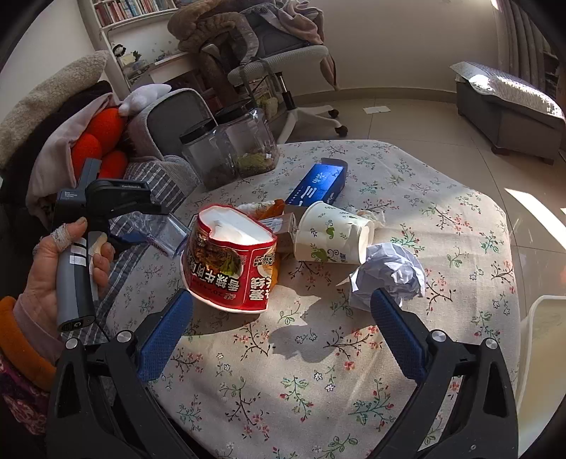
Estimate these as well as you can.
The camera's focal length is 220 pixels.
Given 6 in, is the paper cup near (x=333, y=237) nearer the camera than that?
No
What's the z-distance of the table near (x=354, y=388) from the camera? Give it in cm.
15.8 cm
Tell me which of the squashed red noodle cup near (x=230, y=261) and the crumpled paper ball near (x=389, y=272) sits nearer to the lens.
The crumpled paper ball
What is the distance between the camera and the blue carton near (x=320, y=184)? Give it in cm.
31.8 cm
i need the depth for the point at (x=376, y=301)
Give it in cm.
10.1 cm
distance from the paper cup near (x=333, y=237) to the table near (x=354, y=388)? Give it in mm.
162 mm
